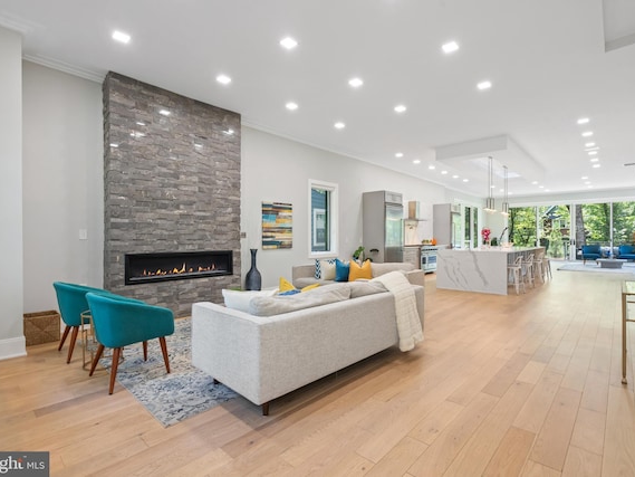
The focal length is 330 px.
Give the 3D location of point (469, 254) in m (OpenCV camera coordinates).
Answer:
(3.38, 0.35, 7.13)

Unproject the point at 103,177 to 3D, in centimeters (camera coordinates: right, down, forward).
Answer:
(-293, -84, 459)

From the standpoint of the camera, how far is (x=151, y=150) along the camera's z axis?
185 inches

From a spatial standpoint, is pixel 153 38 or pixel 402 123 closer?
pixel 153 38

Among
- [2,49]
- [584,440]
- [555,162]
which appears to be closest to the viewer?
[584,440]

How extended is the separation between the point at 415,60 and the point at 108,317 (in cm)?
416

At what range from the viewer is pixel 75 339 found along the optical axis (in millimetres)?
3390

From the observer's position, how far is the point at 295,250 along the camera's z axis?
277 inches

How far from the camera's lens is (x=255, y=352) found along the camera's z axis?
217 centimetres

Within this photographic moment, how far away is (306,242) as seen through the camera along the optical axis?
7.30 m

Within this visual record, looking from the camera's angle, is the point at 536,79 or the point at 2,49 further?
the point at 536,79

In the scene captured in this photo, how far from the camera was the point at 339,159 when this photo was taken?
326 inches

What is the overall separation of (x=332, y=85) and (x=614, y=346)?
4675mm

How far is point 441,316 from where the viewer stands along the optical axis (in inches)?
192

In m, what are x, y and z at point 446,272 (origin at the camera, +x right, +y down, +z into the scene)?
(3.00, 0.78, 7.45)

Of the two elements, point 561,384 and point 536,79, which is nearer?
point 561,384

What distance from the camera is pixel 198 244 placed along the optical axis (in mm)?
5151

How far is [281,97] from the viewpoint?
16.8 feet

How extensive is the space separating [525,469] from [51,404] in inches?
125

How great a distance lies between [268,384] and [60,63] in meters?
4.70

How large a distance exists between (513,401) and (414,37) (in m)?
3.53

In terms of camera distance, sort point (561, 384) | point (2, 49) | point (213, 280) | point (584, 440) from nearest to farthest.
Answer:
point (584, 440) → point (561, 384) → point (2, 49) → point (213, 280)

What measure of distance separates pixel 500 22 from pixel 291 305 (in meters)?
3.36
